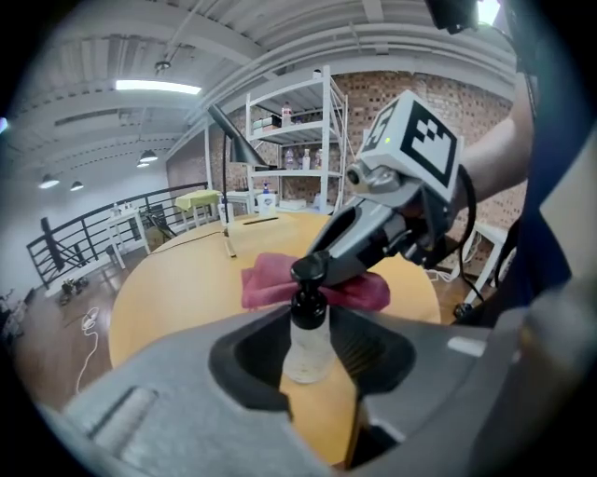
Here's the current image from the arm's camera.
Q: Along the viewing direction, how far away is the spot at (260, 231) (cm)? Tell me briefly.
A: Approximately 42.1 centimetres.
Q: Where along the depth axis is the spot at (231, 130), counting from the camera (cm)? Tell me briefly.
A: About 39.3 centimetres from the camera.
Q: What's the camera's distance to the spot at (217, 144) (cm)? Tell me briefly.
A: It's about 235.7 centimetres away.
